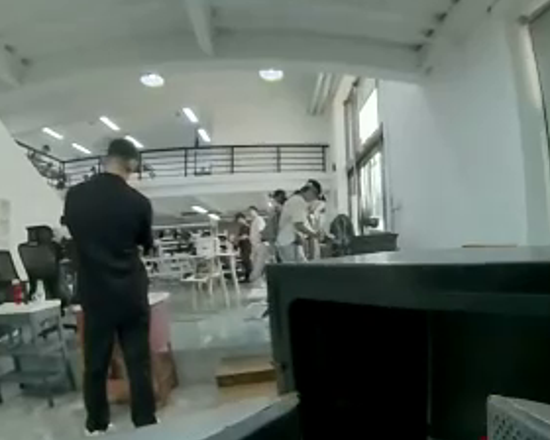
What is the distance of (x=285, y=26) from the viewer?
8.055ft

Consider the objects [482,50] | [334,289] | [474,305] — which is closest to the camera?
[474,305]

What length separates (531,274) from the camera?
0.424 feet

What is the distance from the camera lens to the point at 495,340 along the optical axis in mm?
365

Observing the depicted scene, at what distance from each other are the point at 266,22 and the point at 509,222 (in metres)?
2.48

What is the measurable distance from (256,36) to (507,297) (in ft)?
9.59

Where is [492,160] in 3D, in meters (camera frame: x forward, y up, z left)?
(1.639, 0.461, -1.414)

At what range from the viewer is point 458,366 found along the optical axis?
41.6 cm

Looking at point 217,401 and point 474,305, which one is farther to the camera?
point 217,401

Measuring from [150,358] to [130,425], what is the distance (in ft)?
2.07

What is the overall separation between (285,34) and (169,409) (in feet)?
10.24

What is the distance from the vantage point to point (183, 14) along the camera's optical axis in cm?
233.2

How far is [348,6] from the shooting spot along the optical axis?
2.13 metres

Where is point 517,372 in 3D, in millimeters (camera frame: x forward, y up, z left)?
(327, -246, -373)

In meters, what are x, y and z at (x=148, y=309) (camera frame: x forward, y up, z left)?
(1.731, -0.485, 0.747)

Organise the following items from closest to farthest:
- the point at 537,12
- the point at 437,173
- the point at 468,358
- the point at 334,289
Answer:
the point at 334,289, the point at 468,358, the point at 537,12, the point at 437,173

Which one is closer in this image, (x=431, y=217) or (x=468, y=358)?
(x=468, y=358)

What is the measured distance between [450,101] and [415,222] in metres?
1.30

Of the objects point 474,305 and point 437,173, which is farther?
point 437,173

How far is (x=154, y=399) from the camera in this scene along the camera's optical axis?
1669 millimetres

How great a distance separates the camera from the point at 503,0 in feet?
4.53

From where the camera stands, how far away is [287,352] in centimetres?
30.4

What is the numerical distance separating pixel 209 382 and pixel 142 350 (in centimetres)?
104.3
